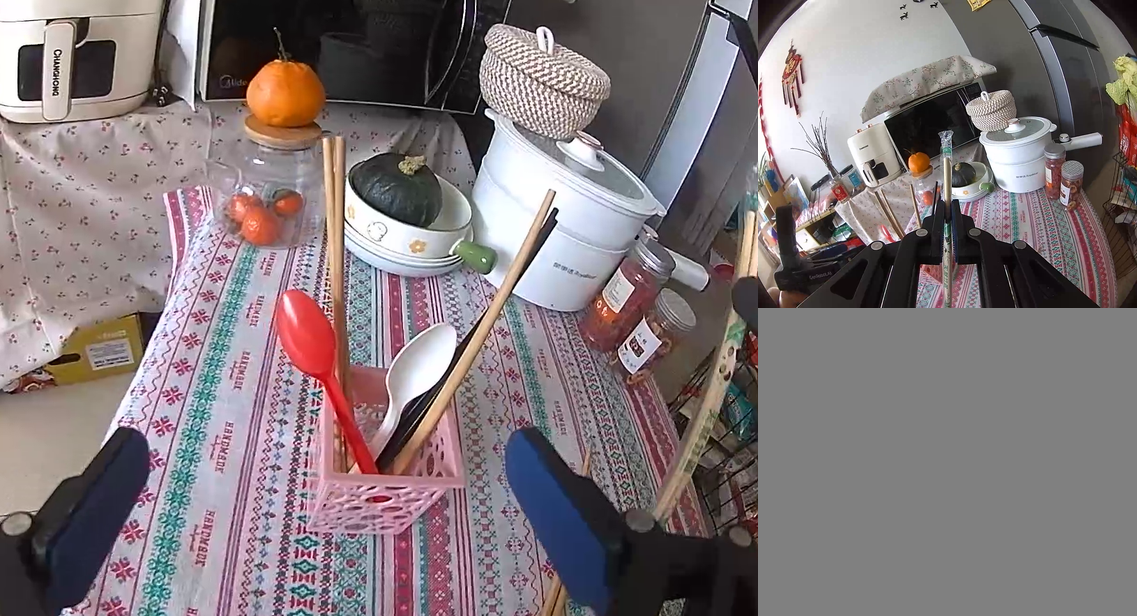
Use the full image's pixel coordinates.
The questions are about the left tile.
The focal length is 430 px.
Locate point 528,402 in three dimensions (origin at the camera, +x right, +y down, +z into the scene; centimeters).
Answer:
(14.9, 9.1, 39.8)

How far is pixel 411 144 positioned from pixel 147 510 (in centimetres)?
64.8

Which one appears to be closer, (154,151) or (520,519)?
(520,519)

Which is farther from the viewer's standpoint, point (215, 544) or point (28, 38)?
point (28, 38)

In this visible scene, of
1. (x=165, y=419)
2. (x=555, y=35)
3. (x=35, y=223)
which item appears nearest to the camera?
(x=165, y=419)

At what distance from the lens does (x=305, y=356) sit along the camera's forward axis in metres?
0.19

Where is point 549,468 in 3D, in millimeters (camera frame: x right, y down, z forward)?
(38, 35, 84)

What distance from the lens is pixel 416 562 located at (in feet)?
0.85

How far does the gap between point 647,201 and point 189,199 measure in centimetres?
58.0

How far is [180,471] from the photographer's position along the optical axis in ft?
0.85

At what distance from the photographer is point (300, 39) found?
0.44m

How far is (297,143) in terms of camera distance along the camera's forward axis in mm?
396

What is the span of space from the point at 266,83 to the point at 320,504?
36.2 cm

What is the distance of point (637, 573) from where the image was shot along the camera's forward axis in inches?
2.12

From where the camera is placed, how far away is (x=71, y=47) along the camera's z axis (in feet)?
0.97

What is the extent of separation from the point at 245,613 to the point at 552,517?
220mm

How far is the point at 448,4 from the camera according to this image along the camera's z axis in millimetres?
493
